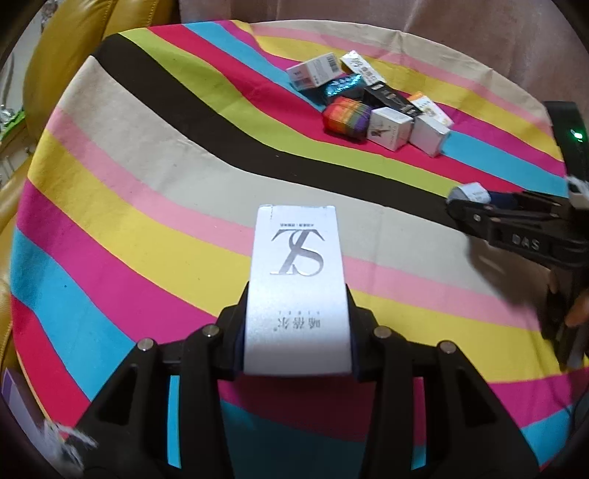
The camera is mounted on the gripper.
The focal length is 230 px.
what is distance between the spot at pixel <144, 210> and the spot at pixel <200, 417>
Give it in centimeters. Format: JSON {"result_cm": 18.6}
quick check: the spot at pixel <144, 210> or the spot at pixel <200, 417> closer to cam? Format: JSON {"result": "spot at pixel <200, 417>"}
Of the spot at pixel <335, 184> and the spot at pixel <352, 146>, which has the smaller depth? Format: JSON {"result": "spot at pixel <335, 184>"}
